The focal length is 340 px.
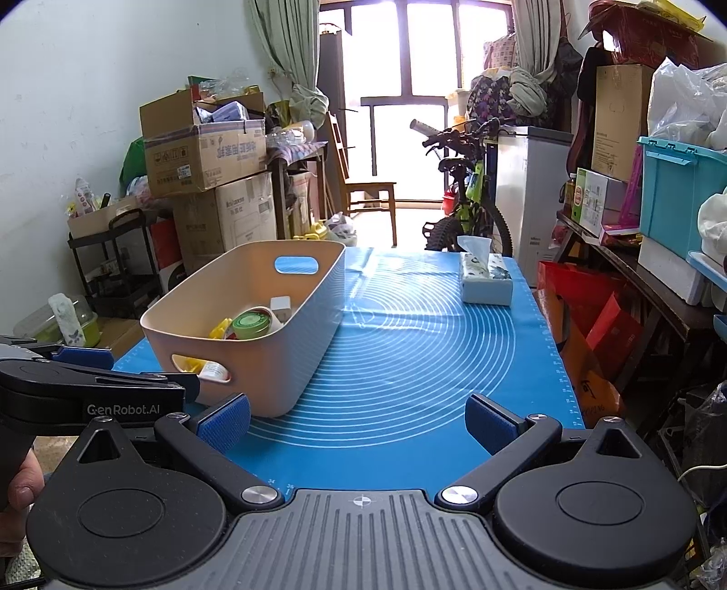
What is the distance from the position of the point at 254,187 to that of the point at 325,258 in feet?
3.013

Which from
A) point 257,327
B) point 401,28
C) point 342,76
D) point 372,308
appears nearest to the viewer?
point 257,327

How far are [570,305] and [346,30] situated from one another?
123.96 inches

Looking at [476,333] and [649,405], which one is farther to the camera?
[649,405]

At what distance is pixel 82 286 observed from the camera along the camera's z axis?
41.49 inches

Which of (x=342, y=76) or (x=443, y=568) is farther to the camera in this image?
(x=342, y=76)

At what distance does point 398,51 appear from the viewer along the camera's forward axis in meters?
2.507

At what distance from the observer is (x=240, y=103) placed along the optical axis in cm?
105.6

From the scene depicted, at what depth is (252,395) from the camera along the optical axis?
33.7cm

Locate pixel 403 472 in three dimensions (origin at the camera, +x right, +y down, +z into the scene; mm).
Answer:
(38, 147, 300)

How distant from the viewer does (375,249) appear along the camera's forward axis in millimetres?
842

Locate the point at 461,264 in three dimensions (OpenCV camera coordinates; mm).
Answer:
(187, -105, 625)

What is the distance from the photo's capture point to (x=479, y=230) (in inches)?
48.76

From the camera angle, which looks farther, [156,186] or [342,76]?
[342,76]

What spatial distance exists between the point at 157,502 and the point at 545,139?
5.657ft

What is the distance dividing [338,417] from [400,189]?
3275 mm

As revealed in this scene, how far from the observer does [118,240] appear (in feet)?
3.743

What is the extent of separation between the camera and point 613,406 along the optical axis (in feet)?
2.173

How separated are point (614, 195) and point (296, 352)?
1.089m

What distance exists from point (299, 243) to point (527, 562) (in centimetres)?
55.8

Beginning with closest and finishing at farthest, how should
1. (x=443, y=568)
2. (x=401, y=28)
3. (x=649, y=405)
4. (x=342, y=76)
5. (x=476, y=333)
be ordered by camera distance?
(x=443, y=568), (x=476, y=333), (x=649, y=405), (x=342, y=76), (x=401, y=28)

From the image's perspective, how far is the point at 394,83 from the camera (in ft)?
8.892

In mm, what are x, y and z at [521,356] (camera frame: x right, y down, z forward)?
(224, 54, 444)
